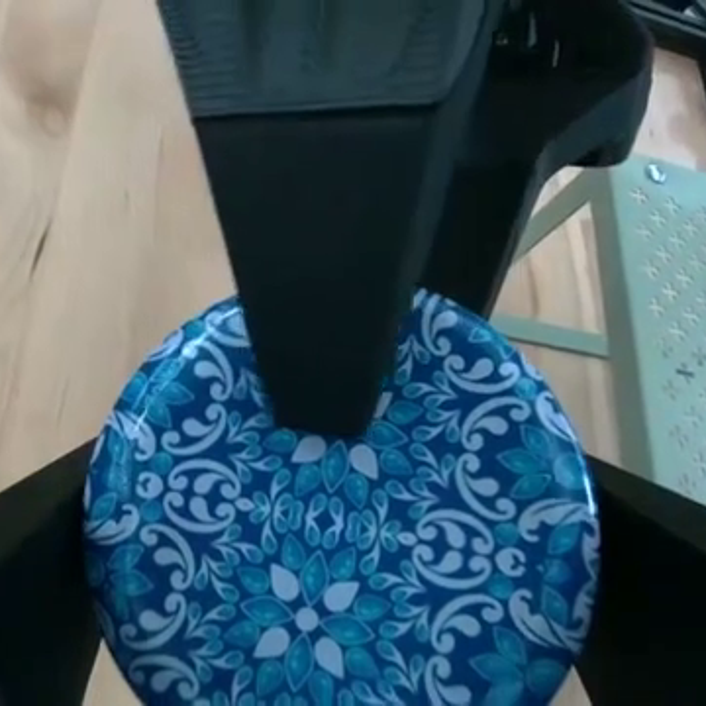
**Question:** How far to the left or right of where the gripper is pointing is the blue patterned holder located at x=322, y=571? Answer in a sentence.
**Answer:** To line the gripper up with the blue patterned holder located at x=322, y=571, it needs to move 0.4 cm to the left.

